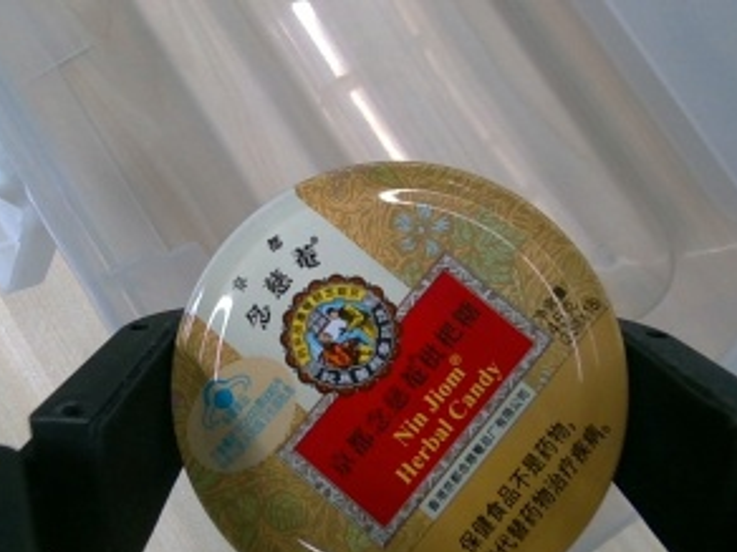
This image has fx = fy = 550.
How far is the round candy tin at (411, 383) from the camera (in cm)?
7.2
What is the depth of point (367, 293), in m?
0.07
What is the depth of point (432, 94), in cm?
22.8
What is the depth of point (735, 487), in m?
0.06
